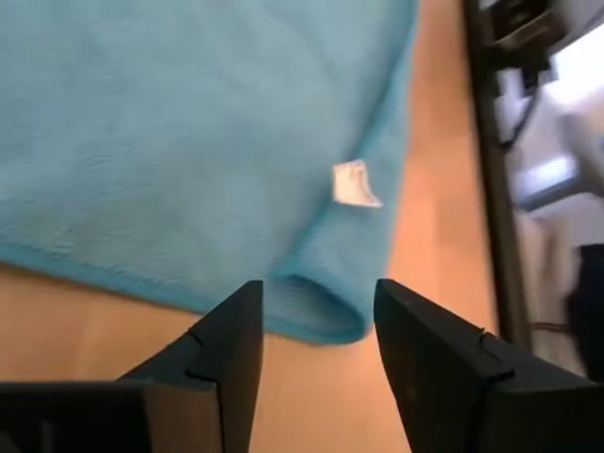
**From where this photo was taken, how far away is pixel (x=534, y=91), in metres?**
Approximately 0.279 m.

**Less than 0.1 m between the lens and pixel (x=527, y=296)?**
No.

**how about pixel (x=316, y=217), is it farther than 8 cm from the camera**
Yes.

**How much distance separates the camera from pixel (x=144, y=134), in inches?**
Approximately 5.2 in.

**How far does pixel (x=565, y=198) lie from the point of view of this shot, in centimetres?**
Approximately 79.6 cm.

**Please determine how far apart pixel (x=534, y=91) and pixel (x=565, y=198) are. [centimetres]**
Approximately 62.1 cm.

